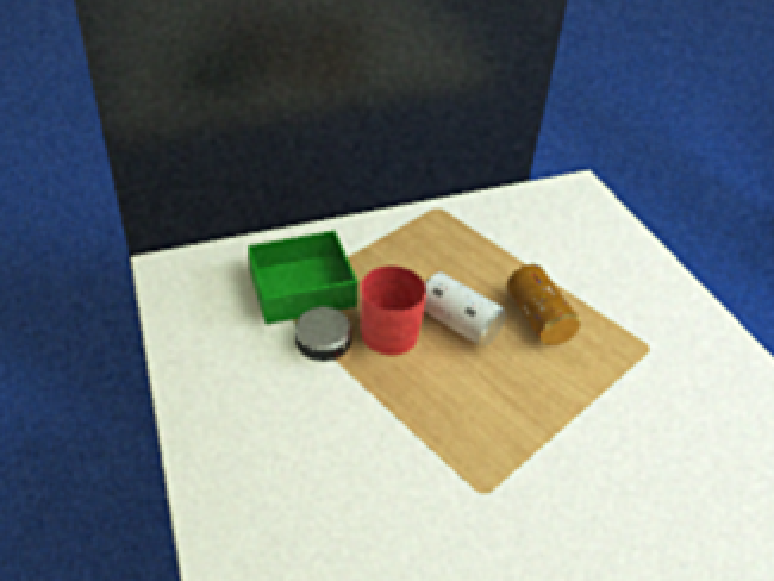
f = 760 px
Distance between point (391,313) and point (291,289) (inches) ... 9
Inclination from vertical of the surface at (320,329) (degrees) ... 90
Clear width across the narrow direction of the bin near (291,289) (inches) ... 5
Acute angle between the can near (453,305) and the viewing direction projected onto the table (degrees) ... 54
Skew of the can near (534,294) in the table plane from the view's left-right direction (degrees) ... 71
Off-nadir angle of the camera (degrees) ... 46
